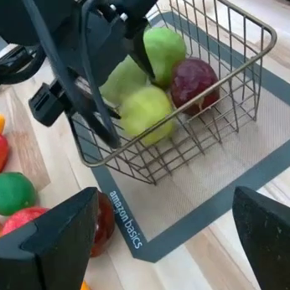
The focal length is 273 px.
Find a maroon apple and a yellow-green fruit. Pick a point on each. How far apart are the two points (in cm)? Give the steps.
Maroon apple: at (193, 80), depth ≈ 34.9 cm
Yellow-green fruit: at (142, 113), depth ≈ 34.7 cm
Gap across the image ≈ 7.8 cm
Depth gap = 34.9 - 34.7 = 0.2 cm
Total distance = sqrt(gap across the image^2 + depth gap^2) = sqrt(7.8^2 + 0.2^2) = 7.8 cm
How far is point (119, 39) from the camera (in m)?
0.234
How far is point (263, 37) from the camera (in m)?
0.418
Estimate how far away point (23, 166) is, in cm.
49.8
